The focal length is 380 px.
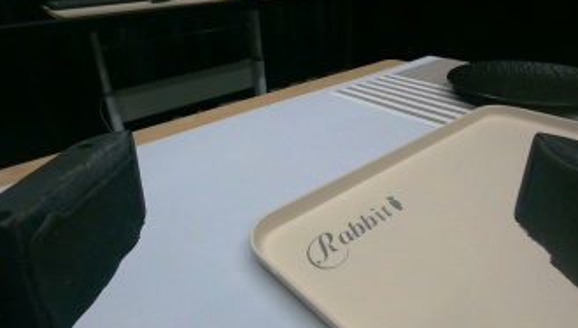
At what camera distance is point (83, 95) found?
5.137ft

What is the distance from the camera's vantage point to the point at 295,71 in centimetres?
209.7

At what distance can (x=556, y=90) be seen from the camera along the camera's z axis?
513 mm

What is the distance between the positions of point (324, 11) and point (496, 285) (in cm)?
205.5

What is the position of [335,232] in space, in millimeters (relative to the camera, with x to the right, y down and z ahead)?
(35, 52, 287)

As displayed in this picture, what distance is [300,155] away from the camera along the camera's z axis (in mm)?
412

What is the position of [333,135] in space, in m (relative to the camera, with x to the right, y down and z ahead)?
(0.053, -0.033, 0.450)

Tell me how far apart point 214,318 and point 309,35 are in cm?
201.1

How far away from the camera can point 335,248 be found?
0.272 m

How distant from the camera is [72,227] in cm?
6.9

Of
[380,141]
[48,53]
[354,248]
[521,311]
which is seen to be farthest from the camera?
[48,53]

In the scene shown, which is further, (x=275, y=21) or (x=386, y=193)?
(x=275, y=21)

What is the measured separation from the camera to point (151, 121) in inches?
67.98

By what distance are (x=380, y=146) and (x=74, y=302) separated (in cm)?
37.9

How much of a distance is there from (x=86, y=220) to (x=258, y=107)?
49.3 cm

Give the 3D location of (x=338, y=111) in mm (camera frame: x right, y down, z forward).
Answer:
(69, -73, 524)

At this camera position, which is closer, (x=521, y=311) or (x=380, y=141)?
(x=521, y=311)

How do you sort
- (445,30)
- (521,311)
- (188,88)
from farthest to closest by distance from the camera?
(188,88), (445,30), (521,311)

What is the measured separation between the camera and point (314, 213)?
311 mm

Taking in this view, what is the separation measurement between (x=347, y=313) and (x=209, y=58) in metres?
1.800

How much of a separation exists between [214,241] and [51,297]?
232mm

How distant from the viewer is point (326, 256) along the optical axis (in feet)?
0.871

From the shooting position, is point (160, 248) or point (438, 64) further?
point (438, 64)
